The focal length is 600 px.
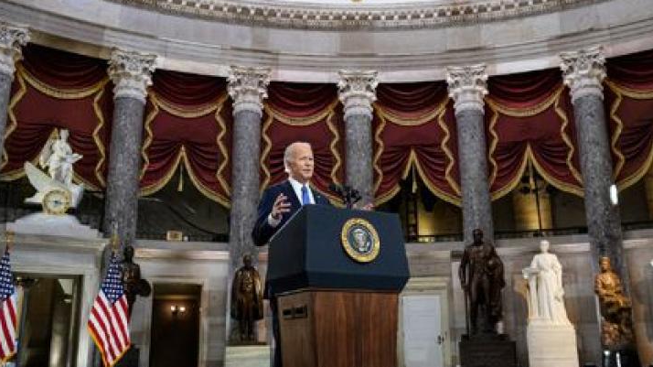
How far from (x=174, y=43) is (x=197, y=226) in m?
5.80

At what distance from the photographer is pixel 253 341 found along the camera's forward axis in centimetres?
1272

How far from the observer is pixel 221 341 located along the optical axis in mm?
13886

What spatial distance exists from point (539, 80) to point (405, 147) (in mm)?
3762

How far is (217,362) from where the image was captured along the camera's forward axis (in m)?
13.6

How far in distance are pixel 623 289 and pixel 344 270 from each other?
36.9ft

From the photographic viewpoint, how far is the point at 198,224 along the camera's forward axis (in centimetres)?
1833

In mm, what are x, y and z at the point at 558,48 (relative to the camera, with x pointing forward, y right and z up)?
(14884, 5661, 3278)

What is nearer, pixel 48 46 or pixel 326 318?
pixel 326 318

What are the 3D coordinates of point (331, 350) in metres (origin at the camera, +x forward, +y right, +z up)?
(3.40, 0.03, -0.95)

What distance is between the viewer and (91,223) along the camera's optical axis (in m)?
15.2

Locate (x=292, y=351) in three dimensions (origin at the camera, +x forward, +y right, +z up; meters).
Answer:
(3.68, -0.21, -1.04)

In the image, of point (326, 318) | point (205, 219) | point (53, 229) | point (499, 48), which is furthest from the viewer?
point (205, 219)

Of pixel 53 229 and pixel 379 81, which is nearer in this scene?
pixel 53 229

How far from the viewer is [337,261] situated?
349cm

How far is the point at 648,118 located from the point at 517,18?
3.95 m

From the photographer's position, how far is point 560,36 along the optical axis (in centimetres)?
1485

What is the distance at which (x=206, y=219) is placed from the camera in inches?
730

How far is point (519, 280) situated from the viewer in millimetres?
14344

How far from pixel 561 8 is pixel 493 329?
8.09 m

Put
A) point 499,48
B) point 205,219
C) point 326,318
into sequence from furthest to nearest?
point 205,219, point 499,48, point 326,318

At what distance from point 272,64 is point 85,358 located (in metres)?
8.21

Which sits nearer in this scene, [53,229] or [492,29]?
[53,229]
